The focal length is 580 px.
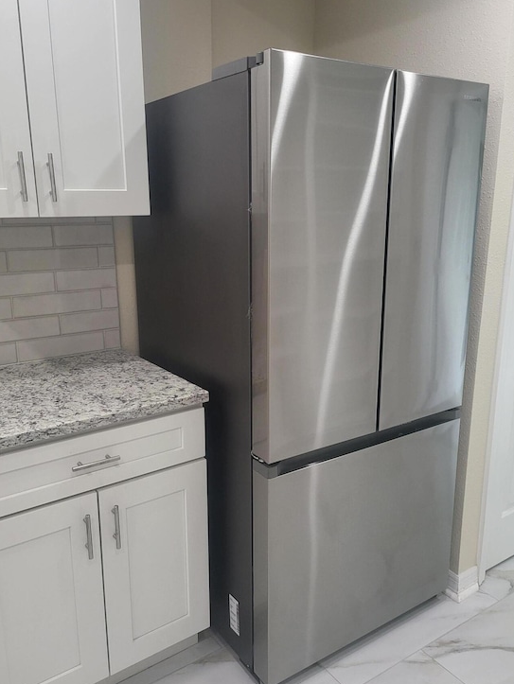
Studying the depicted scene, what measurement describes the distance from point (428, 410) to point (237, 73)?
115 centimetres

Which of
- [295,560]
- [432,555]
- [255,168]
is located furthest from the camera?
[432,555]

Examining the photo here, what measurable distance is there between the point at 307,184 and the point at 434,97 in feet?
1.64

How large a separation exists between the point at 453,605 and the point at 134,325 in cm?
155

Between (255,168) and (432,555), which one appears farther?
(432,555)

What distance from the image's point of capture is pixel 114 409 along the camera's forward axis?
148 centimetres

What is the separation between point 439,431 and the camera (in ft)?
6.27

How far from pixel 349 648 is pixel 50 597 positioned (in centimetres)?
101

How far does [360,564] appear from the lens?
5.93 ft

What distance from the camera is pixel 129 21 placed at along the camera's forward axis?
154 centimetres

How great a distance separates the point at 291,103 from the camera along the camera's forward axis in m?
1.33

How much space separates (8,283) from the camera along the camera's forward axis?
183 centimetres

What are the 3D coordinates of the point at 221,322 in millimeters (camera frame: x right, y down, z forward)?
(-101, -56, 1611)

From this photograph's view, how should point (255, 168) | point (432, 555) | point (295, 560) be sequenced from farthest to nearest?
point (432, 555) > point (295, 560) > point (255, 168)

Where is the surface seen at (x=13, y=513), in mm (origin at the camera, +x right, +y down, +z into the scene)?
(-588, 414, 1382)

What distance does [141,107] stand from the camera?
160 cm

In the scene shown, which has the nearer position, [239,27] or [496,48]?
[496,48]

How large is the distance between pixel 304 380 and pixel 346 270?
0.31 meters

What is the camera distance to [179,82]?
206 centimetres

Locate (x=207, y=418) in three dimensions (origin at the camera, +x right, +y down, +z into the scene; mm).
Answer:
(-152, 236, 1778)

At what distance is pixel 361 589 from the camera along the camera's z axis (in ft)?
6.02

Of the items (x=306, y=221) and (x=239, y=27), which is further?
(x=239, y=27)

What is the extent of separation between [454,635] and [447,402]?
0.81 meters
